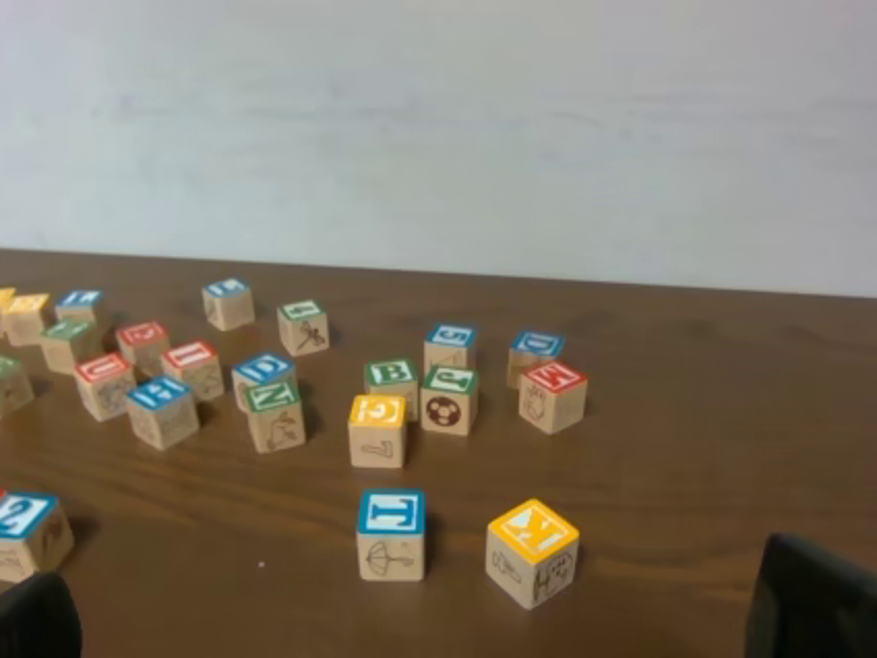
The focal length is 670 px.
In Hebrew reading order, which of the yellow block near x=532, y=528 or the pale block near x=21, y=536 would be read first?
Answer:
the yellow block
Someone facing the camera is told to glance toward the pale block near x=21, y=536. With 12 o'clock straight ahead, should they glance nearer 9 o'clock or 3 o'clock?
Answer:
3 o'clock
